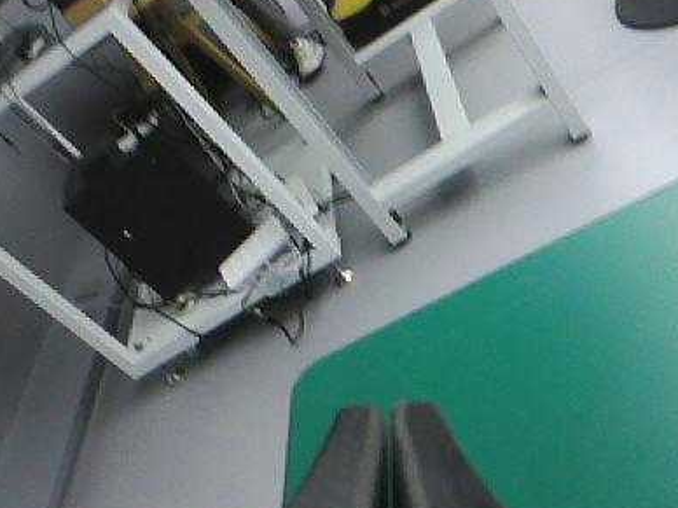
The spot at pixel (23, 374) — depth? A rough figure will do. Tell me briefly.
2.4 meters, roughly.
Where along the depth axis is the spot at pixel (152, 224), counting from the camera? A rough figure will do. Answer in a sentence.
I'd say 2.0 meters.
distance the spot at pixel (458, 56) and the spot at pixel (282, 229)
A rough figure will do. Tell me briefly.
Just about 0.8 meters.
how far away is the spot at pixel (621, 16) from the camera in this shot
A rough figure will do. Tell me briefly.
2.0 meters.
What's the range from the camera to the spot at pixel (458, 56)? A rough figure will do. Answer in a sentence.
I'd say 2.4 meters.
